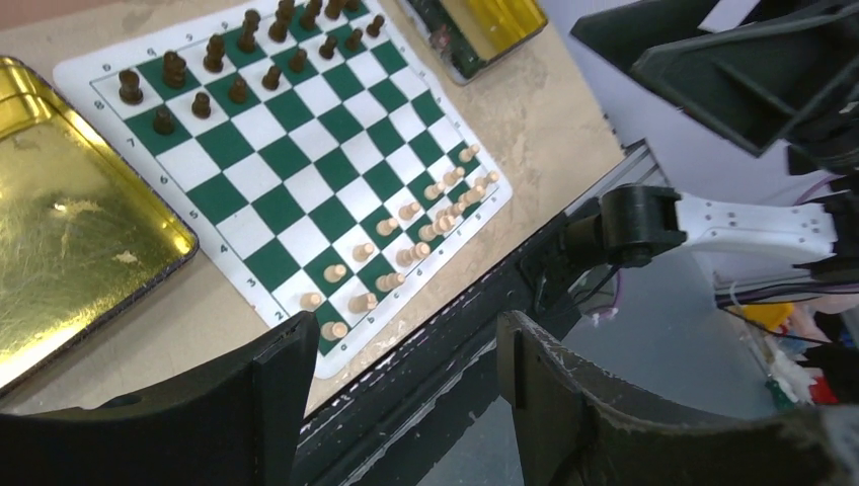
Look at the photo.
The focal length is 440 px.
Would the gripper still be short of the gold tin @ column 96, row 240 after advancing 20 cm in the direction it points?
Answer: no
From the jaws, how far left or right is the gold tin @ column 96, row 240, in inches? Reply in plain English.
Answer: The side-to-side move that centers the gripper on the gold tin @ column 96, row 240 is 9.7 in left.
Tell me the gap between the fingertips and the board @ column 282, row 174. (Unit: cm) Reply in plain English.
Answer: The Euclidean distance from the gripper fingertips to the board @ column 282, row 174 is 30.8 cm.
